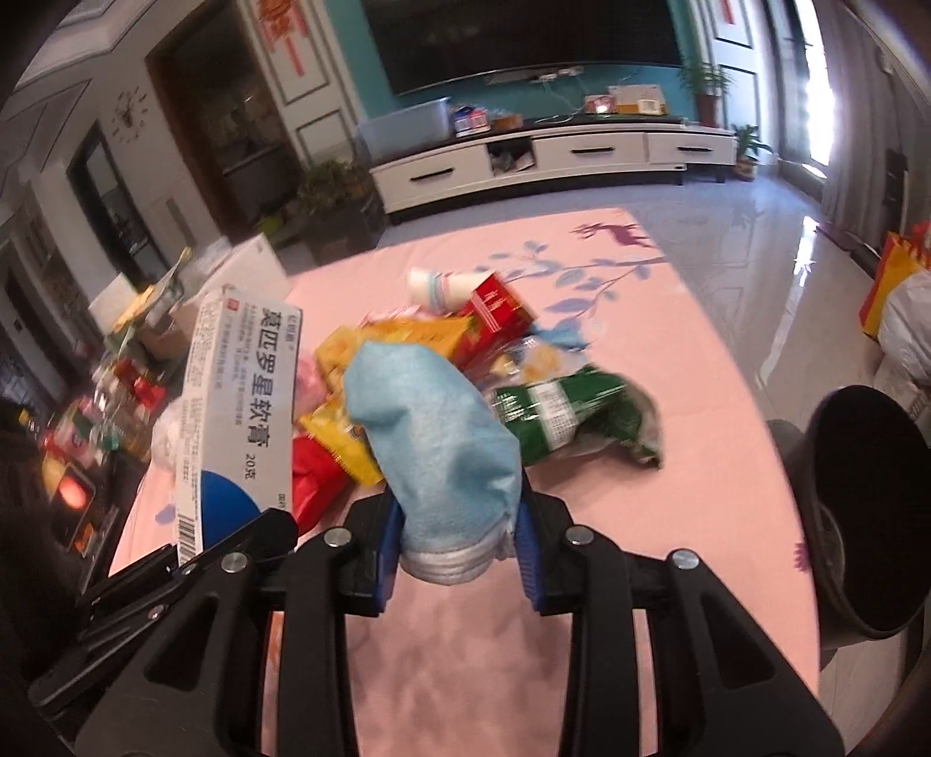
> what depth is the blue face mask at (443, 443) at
91 millimeters
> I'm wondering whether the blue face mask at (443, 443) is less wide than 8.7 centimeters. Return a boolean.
True
